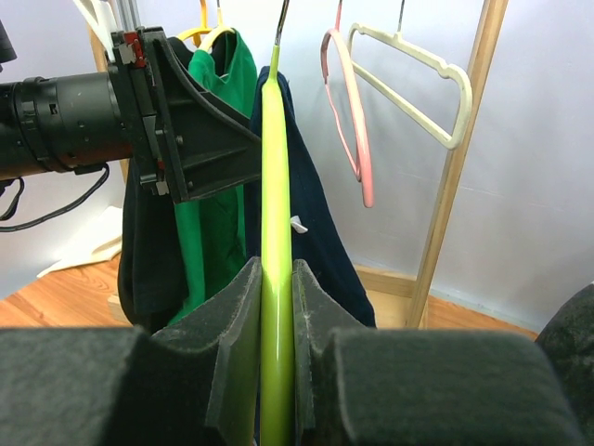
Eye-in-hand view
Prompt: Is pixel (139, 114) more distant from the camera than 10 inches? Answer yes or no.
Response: No

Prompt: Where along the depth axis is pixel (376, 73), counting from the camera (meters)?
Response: The camera is 0.636 meters from pixel (376, 73).

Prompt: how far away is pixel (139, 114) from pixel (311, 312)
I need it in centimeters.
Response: Roughly 17.8 centimeters.

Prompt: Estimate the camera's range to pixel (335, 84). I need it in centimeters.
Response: 68.3 centimeters from the camera.

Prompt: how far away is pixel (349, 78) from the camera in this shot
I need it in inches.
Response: 14.5 inches from the camera.

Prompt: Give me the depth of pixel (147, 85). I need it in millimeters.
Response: The depth is 208 millimeters.

